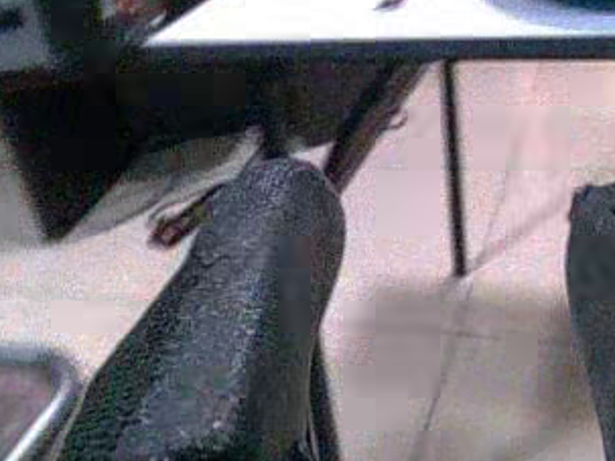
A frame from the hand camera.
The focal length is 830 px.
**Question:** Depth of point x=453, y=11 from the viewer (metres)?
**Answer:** It's roughly 0.604 metres from the lens.

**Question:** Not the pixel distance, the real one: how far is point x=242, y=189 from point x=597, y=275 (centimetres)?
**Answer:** Looks like 3.9 centimetres.

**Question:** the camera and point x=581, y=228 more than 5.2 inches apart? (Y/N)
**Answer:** N

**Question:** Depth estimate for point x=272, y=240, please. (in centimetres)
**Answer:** 7.8 centimetres or so.

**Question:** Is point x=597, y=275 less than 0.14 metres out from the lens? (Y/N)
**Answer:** Y

